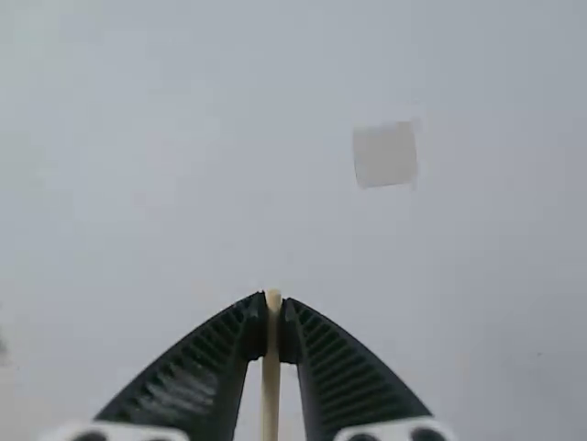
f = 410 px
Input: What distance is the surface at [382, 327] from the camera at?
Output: About 16in from the camera.
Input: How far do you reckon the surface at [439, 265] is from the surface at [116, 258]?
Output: About 14in.
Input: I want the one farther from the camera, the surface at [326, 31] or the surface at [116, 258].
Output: The surface at [116, 258], I'd say.
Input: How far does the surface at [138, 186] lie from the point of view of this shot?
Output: The surface at [138, 186] sits about 17in away.
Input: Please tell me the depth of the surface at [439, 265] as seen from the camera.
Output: 16in or so.
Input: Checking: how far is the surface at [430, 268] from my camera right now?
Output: 16in from the camera.
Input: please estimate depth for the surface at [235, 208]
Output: The surface at [235, 208] sits about 17in away.
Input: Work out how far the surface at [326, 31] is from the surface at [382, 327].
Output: About 11in.
